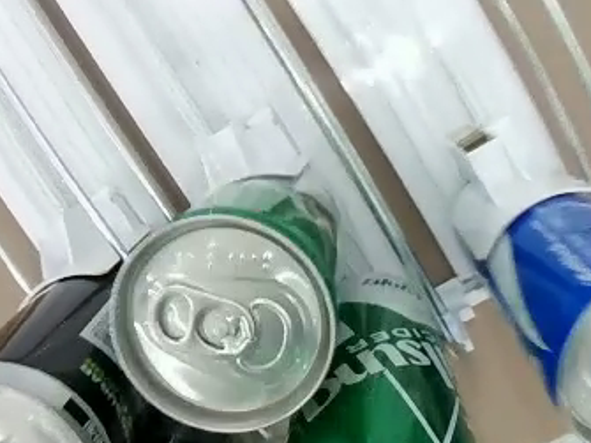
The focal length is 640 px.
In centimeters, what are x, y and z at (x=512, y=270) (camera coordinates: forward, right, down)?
(18.2, 6.4, 1.4)

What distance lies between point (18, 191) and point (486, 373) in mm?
237

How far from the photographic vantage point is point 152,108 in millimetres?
260

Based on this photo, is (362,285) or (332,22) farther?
(332,22)

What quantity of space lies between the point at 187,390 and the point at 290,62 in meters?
0.15

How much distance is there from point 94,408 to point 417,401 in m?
0.08

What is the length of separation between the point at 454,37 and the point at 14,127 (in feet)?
0.63

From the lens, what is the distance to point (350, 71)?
253 millimetres

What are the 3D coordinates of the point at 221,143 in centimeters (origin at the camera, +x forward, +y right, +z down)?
(23.8, -2.8, -2.9)

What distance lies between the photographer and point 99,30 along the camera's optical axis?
252 millimetres

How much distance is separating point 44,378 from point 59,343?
0.060ft

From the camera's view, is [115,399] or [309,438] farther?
[115,399]

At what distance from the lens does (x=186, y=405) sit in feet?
0.46

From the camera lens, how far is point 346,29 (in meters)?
0.25

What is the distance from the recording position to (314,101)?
0.26m

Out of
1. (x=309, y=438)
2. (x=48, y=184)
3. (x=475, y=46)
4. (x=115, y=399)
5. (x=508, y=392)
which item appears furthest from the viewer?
(x=508, y=392)

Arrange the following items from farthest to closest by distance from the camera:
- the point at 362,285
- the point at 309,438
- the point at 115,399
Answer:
1. the point at 362,285
2. the point at 115,399
3. the point at 309,438

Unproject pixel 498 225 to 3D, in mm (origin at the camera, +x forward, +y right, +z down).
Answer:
(204, 67, 0)

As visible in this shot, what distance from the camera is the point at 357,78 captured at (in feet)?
0.83

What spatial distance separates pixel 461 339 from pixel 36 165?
0.21 meters

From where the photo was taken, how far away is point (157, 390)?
0.14 m

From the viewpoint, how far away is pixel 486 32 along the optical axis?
0.807 feet

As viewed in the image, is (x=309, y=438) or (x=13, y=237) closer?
(x=309, y=438)
